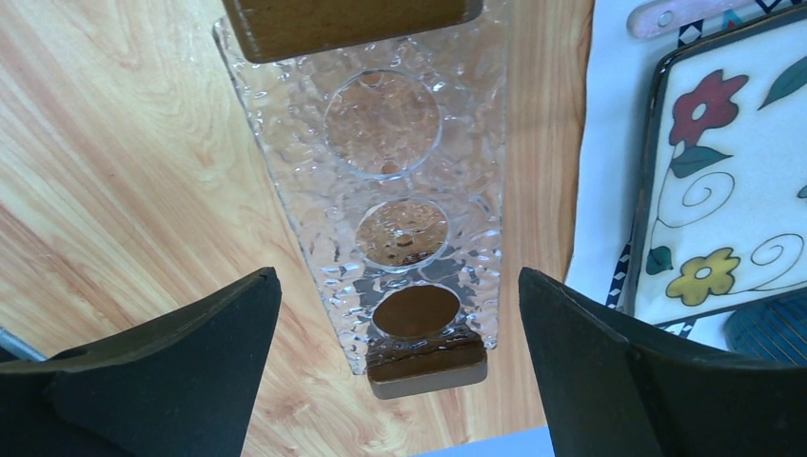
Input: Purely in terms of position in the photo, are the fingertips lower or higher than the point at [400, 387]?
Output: Higher
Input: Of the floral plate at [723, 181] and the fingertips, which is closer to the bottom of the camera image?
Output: The fingertips
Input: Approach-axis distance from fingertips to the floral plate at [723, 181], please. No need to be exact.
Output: ~0.08 metres
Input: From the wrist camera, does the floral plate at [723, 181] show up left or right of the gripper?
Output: Right
